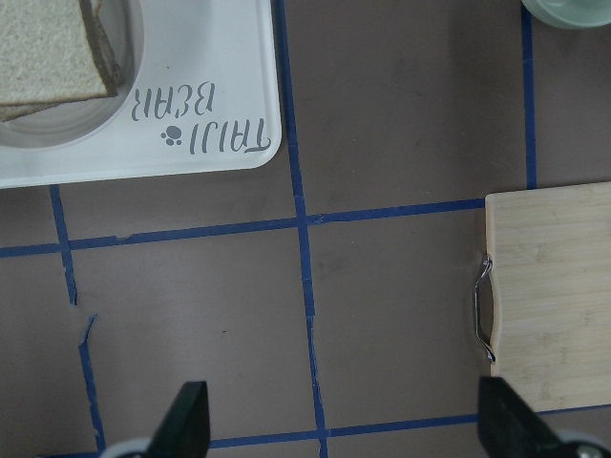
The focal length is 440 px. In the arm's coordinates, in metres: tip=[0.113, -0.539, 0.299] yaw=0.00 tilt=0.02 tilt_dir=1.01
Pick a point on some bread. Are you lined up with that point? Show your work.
Bread: pixel (55, 52)
Where the gripper would land: (316, 258)
Offset right in the picture ≈ -0.184 m
Offset up in the picture ≈ 0.173 m
Picture right, in the arm's axes = (cos(yaw), sin(yaw)) = (cos(0.00), sin(0.00)) = (1.000, 0.000)
Picture up, in the arm's axes = (-sin(yaw), cos(yaw)) = (0.000, 1.000)
Move = offset right × picture right + offset up × picture up = -0.184 × (1.000, 0.000) + 0.173 × (0.000, 1.000) = (-0.184, 0.173) m
Goal = tip + move = (0.113, -0.539) + (-0.184, 0.173) = (-0.071, -0.366) m
Distance to move = √((-0.184)² + 0.173²) = 0.253 m
Lined up (within 0.02 m)? 0.253 ≥ 0.02, so no
